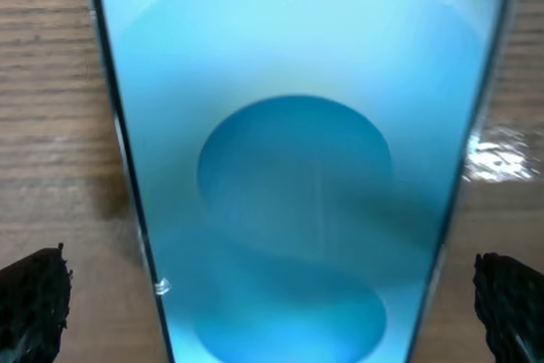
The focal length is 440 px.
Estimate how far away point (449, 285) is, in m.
0.12
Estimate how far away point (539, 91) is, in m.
0.09
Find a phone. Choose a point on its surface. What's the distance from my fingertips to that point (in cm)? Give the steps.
Where the fingertips would meet: at (276, 275), depth ≈ 9.5 cm
Phone: at (299, 56), depth ≈ 8.0 cm
Forward = object depth - fingertip depth = 8.0 - 9.5 = -1.5 cm
Right of the fingertips ≈ 0.4 cm
Down from the fingertips ≈ -4.5 cm
Total distance = √(forward² + right² + down²) = √((-1.5)² + 0.4² + (-4.5)²) = 4.8 cm
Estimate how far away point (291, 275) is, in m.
0.11
